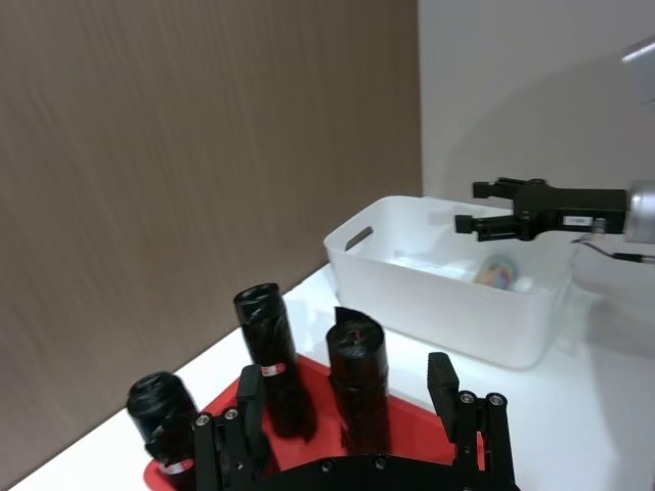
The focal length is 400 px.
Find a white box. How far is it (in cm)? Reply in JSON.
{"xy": [405, 273], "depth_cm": 47.6}
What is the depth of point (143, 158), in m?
0.454
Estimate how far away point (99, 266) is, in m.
0.442
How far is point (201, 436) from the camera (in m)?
0.155
